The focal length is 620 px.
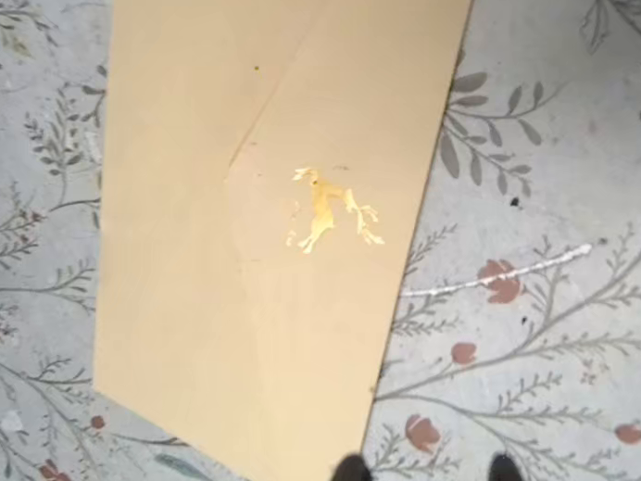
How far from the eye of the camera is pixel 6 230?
10.63 inches

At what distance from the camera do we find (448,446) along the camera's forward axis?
0.195 metres

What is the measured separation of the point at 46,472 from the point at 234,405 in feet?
0.417

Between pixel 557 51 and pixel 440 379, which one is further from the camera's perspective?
pixel 440 379

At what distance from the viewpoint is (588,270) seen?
151mm

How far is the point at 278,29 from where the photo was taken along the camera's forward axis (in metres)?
0.169

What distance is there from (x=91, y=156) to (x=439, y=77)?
0.134 m

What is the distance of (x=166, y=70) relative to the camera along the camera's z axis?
0.634 feet

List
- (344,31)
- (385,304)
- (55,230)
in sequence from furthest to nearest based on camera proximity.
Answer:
(55,230), (385,304), (344,31)

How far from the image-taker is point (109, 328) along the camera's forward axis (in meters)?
0.252

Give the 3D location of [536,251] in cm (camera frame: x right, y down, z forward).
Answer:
(5.6, 0.3, 15.7)

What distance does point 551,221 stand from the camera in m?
0.151

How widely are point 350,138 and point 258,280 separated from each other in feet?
0.183

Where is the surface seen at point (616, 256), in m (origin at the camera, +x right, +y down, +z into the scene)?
(0.073, 0.004, 0.146)

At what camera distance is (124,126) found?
8.29 inches

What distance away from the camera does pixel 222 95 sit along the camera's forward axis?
0.185m

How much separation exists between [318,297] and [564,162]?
0.276 feet

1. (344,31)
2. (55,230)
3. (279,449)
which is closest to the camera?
(344,31)

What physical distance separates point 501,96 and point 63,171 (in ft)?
0.537

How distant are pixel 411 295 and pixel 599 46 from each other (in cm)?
8.4

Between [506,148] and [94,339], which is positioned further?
[94,339]

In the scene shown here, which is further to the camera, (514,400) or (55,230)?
(55,230)

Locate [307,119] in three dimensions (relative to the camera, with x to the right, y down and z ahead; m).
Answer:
(-0.003, -0.032, 0.174)
